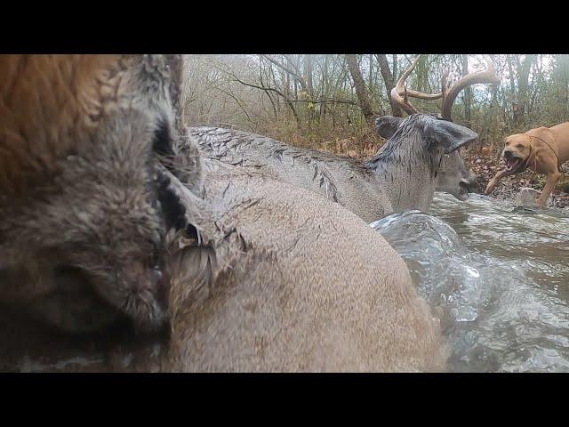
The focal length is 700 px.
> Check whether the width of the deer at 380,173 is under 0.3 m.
No.
